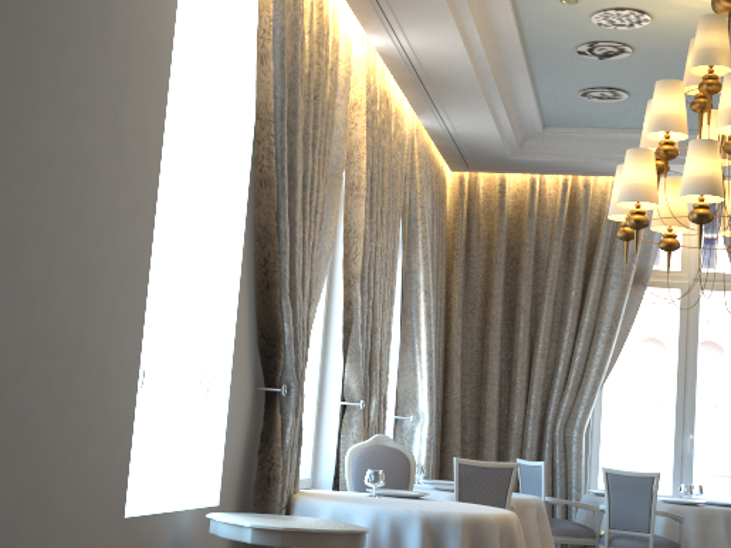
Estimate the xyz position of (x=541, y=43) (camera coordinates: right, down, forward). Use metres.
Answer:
(1.36, -1.79, 9.78)

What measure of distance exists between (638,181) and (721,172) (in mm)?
514

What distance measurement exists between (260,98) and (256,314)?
1280 millimetres

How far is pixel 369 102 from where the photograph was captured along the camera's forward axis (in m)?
9.64

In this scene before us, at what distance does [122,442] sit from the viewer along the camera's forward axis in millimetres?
5571

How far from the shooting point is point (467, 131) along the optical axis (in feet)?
38.3

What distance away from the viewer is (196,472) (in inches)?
276

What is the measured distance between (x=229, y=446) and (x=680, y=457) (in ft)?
23.7

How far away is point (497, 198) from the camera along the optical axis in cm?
1340

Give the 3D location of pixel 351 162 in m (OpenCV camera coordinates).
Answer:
(-0.11, -0.84, 9.46)

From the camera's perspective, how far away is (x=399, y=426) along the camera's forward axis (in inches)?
480

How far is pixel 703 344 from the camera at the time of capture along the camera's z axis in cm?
1944

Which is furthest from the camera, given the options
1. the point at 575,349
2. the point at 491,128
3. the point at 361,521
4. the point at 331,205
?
the point at 575,349

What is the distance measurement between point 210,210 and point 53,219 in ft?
8.08

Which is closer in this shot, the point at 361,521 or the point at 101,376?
the point at 101,376

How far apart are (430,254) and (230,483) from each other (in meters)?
5.07

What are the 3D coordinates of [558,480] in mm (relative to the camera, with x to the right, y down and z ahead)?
(1926, 2064, 12738)

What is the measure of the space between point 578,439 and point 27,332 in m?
8.87

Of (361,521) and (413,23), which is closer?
(361,521)

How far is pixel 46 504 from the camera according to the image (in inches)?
191

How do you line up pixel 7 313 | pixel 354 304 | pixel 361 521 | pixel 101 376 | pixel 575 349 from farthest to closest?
pixel 575 349 → pixel 354 304 → pixel 361 521 → pixel 101 376 → pixel 7 313

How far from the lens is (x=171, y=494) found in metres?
7.03

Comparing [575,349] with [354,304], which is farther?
[575,349]
